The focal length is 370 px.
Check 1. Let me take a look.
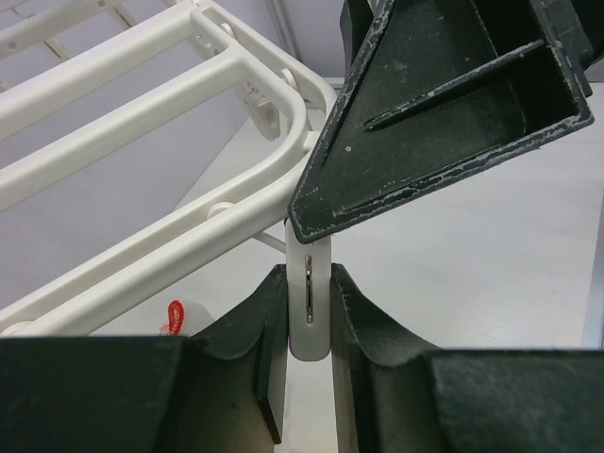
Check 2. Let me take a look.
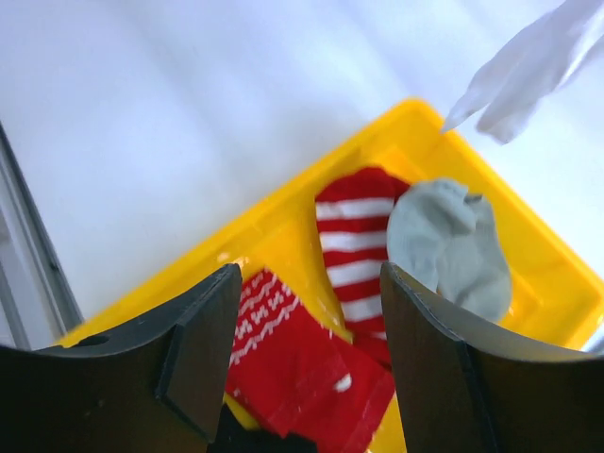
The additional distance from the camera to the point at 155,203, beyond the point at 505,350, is 28 cm.
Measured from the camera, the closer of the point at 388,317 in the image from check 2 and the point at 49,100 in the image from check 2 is the point at 388,317 in the image from check 2.
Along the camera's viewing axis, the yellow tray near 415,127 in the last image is 35 cm out.
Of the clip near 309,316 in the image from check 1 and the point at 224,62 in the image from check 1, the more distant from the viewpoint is the point at 224,62 in the image from check 1.
